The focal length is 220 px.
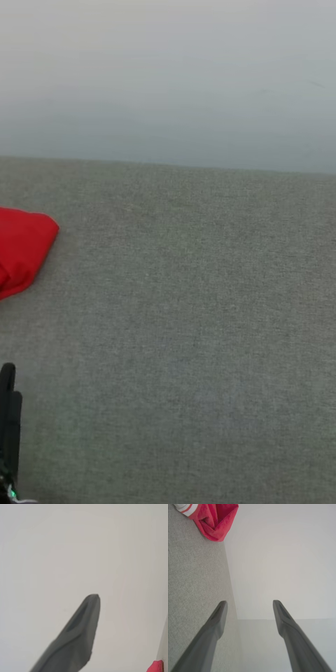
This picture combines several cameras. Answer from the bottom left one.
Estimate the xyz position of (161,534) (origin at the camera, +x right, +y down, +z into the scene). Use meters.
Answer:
(0.214, -0.148, 0.591)

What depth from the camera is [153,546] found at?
618mm

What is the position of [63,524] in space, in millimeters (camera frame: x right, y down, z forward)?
(-53, -171, 618)

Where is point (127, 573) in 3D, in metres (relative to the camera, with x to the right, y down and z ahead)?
(0.130, -0.043, 0.679)

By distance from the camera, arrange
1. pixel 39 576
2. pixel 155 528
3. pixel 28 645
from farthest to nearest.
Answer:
pixel 28 645
pixel 39 576
pixel 155 528

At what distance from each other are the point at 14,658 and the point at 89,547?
0.54 metres

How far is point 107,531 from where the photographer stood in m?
0.61

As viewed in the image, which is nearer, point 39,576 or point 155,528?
point 155,528

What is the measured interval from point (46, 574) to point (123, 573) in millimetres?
228

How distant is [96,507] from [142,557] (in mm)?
198

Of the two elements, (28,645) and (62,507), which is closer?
(62,507)

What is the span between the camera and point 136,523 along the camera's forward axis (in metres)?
0.58

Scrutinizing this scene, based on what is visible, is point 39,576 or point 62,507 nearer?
point 62,507

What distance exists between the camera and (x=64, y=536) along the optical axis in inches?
25.18

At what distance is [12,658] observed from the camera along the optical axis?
950mm

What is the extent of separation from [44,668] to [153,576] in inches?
24.95

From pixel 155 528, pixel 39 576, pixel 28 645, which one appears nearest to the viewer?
pixel 155 528

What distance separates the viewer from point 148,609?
0.71 meters

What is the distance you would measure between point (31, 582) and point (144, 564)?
1.135ft

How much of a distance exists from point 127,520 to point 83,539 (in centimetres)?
13.4

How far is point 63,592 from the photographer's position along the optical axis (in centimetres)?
74.4

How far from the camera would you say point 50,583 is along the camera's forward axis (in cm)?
72.9

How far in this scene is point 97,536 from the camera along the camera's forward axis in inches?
24.60
